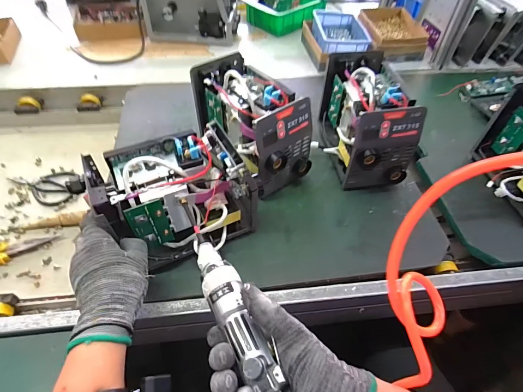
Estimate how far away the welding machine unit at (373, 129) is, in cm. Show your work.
Endpoints: (370, 50), (370, 187)
Real size: about 26.4 cm
Size in pixels = 187 - 50 = 137 px
Focal length: about 330 px
Depth = focal length * real size / size in pixels = 330 * 26.4 / 137 = 63.6 cm
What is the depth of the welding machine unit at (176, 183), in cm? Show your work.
Endpoints: (98, 214), (241, 157)
Real size: about 22.9 cm
Size in pixels = sqrt((241 - 98)^2 + (214 - 157)^2) = 154 px
Depth = focal length * real size / size in pixels = 330 * 22.9 / 154 = 49.1 cm
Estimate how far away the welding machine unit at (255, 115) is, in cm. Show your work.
Endpoints: (207, 61), (307, 173)
Real size: about 27.9 cm
Size in pixels = sqrt((307 - 207)^2 + (173 - 61)^2) = 150 px
Depth = focal length * real size / size in pixels = 330 * 27.9 / 150 = 61.4 cm
